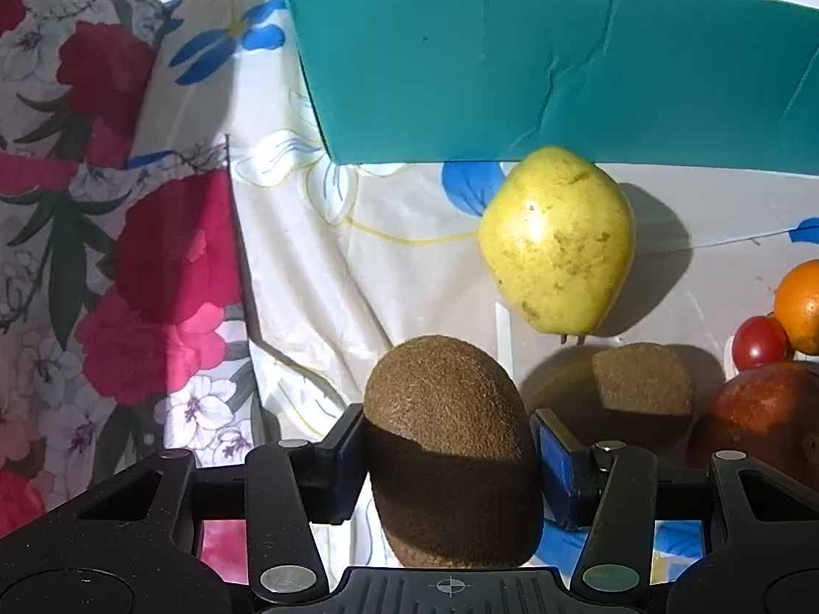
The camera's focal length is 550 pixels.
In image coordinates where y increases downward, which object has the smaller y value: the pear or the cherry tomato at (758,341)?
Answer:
the pear
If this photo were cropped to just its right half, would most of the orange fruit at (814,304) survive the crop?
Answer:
yes
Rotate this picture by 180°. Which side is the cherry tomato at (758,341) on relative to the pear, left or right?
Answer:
left
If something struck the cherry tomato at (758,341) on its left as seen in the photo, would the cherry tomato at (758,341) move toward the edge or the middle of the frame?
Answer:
the edge
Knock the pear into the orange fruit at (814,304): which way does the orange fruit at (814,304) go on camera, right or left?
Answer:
right
